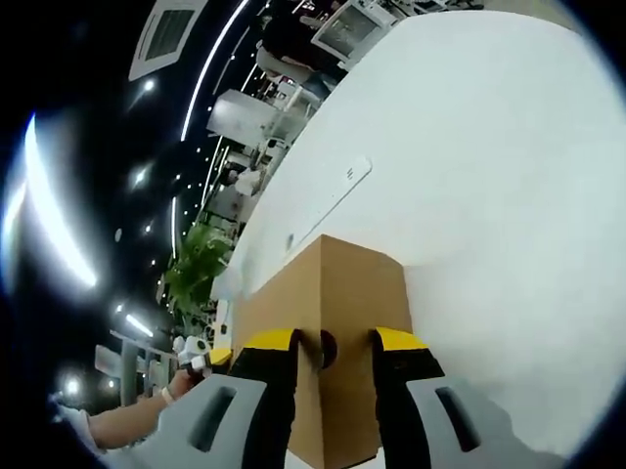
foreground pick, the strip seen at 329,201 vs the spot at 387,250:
spot at 387,250
